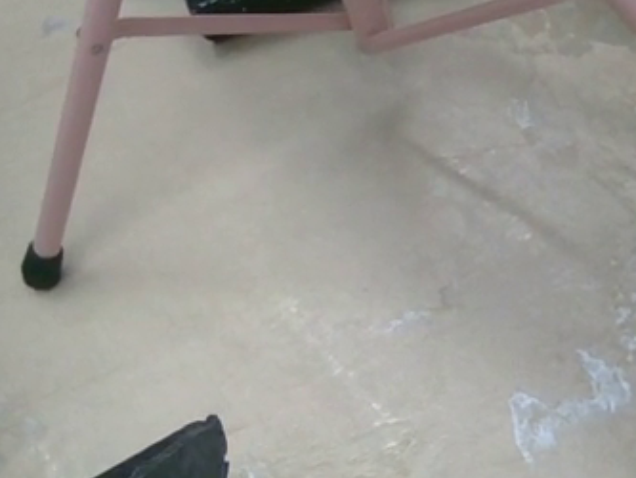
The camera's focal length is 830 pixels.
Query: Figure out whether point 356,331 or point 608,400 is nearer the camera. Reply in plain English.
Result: In the depth comparison of point 608,400 and point 356,331, the closer one is point 608,400.
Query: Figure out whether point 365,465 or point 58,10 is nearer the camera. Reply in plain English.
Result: In the depth comparison of point 58,10 and point 365,465, the closer one is point 365,465.
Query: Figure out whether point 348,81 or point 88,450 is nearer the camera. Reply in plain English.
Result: In the depth comparison of point 88,450 and point 348,81, the closer one is point 88,450.
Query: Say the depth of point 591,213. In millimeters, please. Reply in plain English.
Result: Point 591,213 has a depth from the camera of 410 millimeters.
